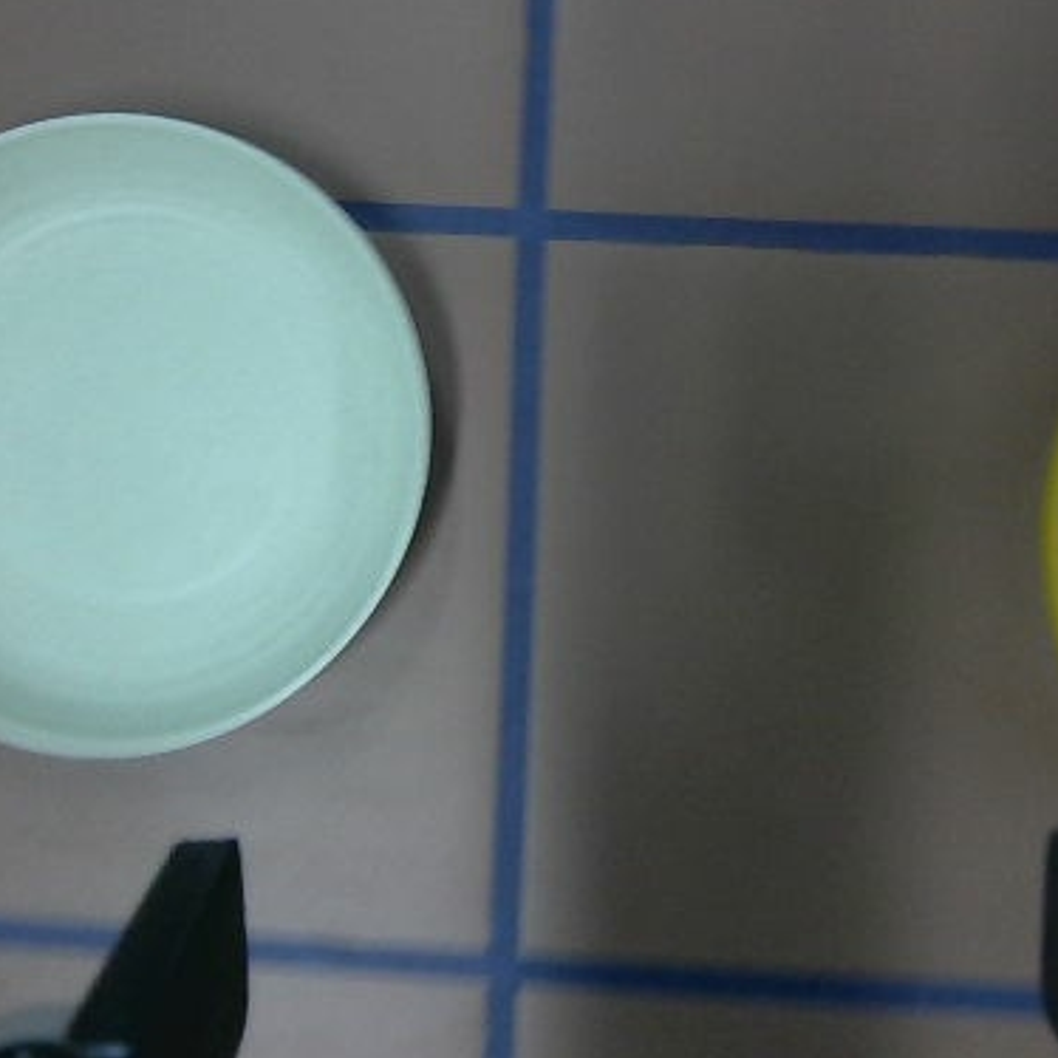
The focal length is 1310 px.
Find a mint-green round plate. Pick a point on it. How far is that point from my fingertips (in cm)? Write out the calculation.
Where the fingertips would meet: at (635, 864), depth ≈ 16.0 cm
Mint-green round plate: at (108, 439), depth ≈ 42.9 cm
Ahead = object depth − fingertip depth = 42.9 − 16.0 = 26.9 cm
Right of the fingertips ≈ -15.3 cm
Down from the fingertips ≈ -4.2 cm
Total distance = √(ahead² + right² + down²) = √(26.9² + (-15.3)² + (-4.2)²) = 31.2 cm
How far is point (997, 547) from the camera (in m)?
0.42
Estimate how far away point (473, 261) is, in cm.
43.1
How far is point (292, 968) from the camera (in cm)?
41.8
